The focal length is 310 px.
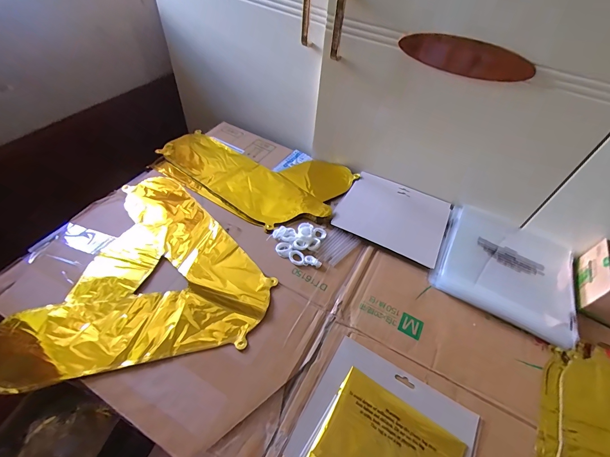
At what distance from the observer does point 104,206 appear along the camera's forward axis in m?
0.583

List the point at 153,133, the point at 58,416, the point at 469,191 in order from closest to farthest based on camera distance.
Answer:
1. the point at 469,191
2. the point at 58,416
3. the point at 153,133

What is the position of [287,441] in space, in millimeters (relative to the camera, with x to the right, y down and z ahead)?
(-21, 256, 370)

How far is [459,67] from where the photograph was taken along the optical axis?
0.481 meters

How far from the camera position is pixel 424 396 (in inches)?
15.98

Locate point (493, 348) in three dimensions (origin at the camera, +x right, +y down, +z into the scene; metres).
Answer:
(0.281, 0.178, 0.460)

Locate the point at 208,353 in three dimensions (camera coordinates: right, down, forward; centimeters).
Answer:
(-13.2, 17.1, 42.2)

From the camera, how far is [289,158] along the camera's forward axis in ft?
2.386

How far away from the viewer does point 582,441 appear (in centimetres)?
38.3

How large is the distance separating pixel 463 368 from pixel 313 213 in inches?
13.48

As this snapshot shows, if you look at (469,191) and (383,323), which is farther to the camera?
(469,191)

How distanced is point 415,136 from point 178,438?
65.0 centimetres

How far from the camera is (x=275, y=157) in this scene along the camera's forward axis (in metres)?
0.725

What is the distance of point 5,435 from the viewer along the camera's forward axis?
73.6 centimetres

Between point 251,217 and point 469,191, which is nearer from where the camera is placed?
point 251,217

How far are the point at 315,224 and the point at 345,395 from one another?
0.291m

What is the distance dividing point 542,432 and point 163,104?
4.005ft

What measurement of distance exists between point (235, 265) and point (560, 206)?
635 millimetres

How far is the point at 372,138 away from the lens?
2.203ft

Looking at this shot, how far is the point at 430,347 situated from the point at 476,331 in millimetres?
85

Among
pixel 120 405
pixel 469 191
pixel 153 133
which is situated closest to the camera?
pixel 120 405

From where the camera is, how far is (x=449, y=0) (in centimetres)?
110.4
